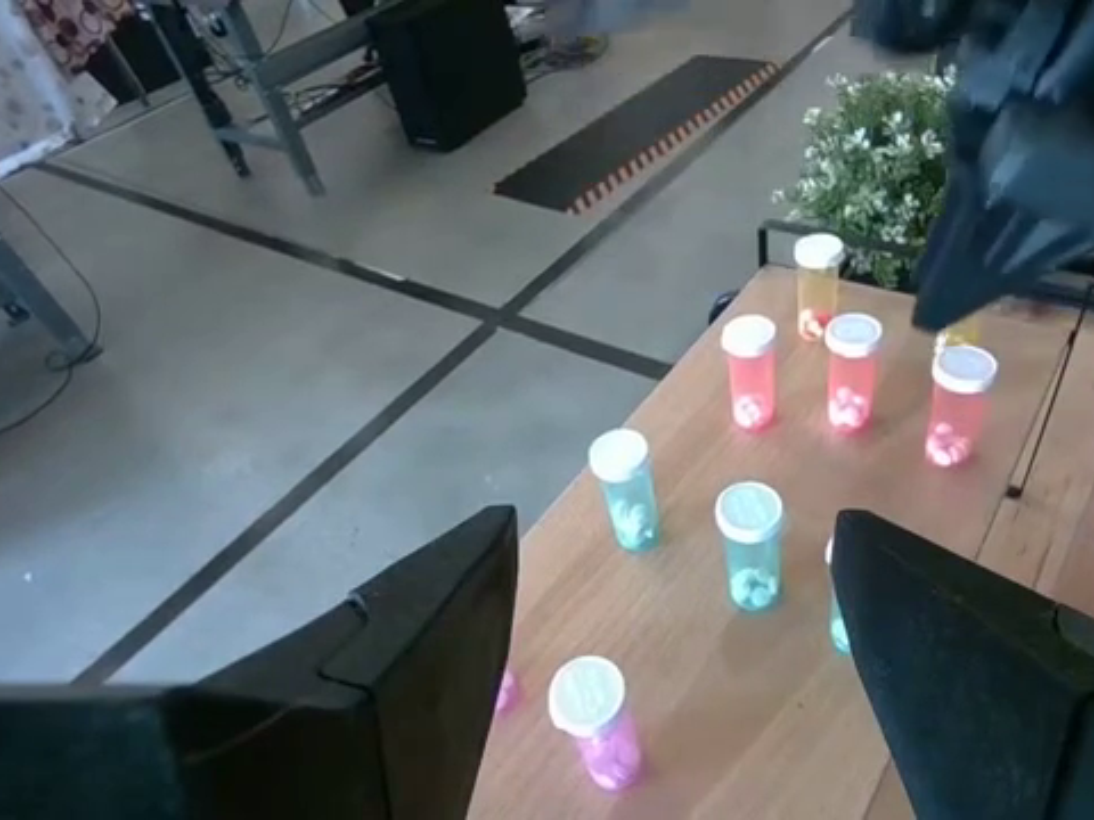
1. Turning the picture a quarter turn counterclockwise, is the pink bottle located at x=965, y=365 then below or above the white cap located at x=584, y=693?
Above.
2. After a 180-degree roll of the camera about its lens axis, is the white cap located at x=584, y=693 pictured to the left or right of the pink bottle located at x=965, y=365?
Right.
